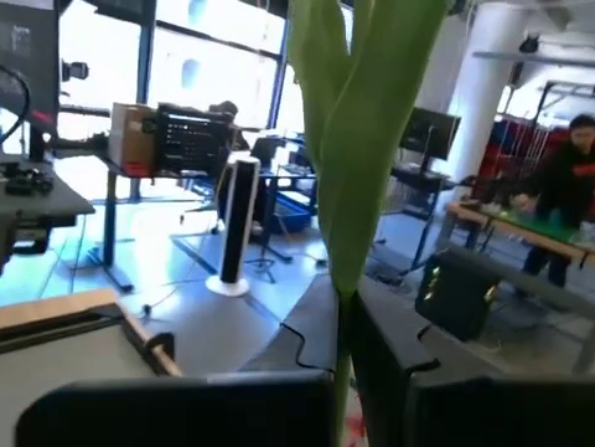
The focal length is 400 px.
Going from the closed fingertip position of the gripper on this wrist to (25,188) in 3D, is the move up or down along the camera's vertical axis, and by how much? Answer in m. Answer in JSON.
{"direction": "up", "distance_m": 0.116}

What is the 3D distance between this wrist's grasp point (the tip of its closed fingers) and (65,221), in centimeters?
117.8

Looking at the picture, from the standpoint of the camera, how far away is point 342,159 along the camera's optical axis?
0.303 feet

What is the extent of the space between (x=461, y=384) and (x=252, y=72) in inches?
186.48

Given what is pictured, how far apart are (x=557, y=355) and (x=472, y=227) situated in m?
1.091

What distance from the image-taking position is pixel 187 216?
12.996 ft

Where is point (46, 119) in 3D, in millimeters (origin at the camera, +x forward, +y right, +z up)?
(1034, -633, 261)

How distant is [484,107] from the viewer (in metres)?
4.866

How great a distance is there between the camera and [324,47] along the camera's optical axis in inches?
3.92

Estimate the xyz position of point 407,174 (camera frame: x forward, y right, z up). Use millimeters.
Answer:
(3336, 921, 410)

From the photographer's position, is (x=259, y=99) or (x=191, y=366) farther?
(x=259, y=99)

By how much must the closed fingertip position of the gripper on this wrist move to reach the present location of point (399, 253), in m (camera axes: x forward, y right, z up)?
(3.835, 0.998, -0.281)

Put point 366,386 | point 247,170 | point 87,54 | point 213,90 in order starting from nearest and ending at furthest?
point 366,386 → point 247,170 → point 87,54 → point 213,90

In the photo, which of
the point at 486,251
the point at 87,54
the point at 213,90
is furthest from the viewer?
the point at 213,90

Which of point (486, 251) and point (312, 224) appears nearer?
point (486, 251)

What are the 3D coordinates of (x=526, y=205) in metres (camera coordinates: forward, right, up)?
(2.985, 1.745, 0.137)

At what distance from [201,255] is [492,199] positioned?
7.920 feet

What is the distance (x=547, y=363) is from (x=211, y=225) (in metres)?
2.990

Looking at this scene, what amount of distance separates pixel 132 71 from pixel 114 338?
347.1 cm

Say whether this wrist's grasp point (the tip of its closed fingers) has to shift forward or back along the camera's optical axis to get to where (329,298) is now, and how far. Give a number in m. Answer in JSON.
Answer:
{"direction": "back", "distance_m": 0.021}

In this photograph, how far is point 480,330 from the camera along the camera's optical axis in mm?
2865

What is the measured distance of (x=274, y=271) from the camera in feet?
11.038

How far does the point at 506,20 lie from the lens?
15.225 ft

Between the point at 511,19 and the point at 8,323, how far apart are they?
556.5 cm

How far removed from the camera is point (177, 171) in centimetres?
257.5

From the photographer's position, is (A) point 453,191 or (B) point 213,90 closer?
(A) point 453,191

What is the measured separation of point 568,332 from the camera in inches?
121.71
